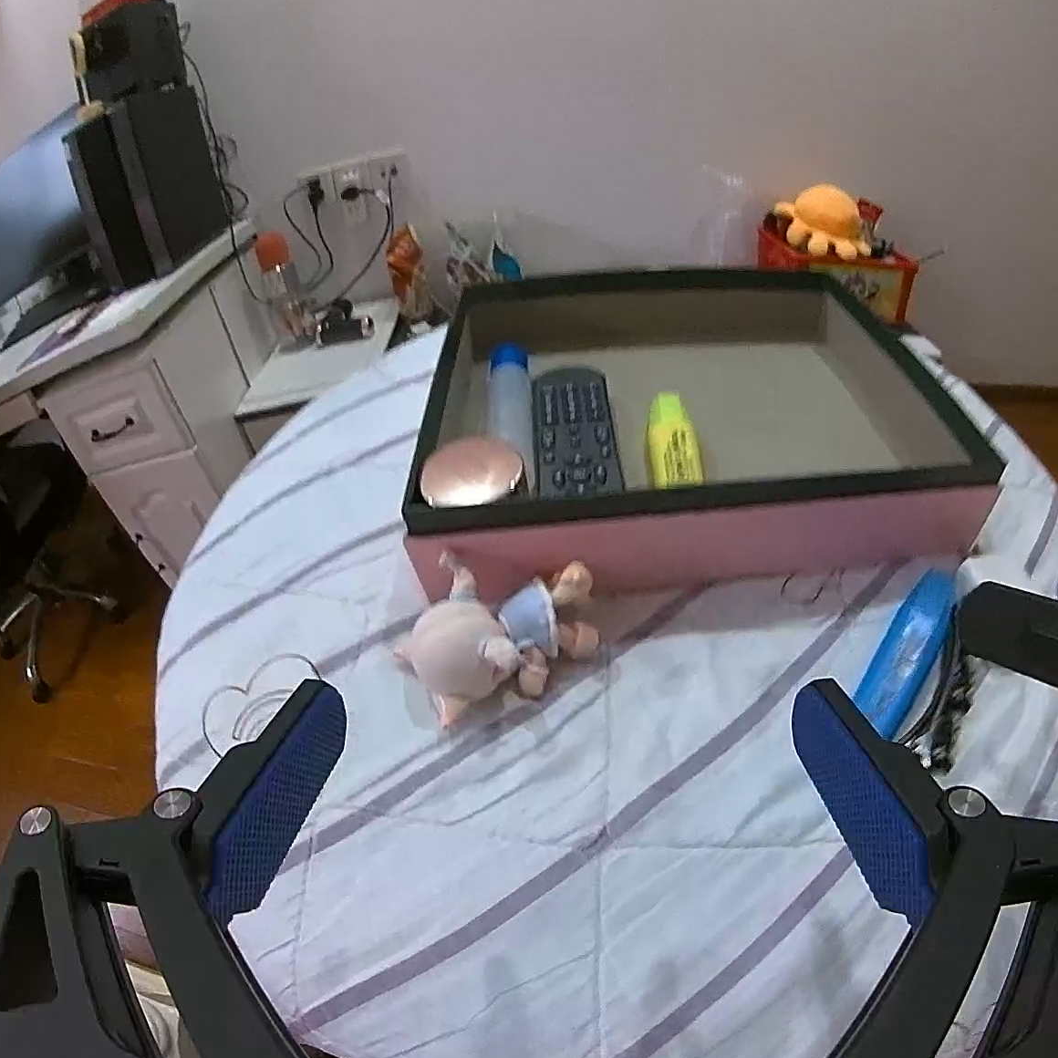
what depth is the pig plush at (485,644) at
Measure in mm. Number only.

197

is the round pink compact at (472,471) thinner than 60 millimeters across
Write 1 for yes and 0 for no.

1

Looking at this photo, what's the depth of the dark remote at (577,430) (mm)? Number only.

299

how far between the striped quilt at (577,836) and the blue case at (905,654)
Measure in mm. Number only.

146

Length of the straight line joining the dark remote at (577,430) and the pig plush at (485,644) (mm)? Number only.

142

What's the as-the-crow-flies distance from the yellow highlighter at (675,440) to the red box at (891,294) (mm)? Number only.

1078

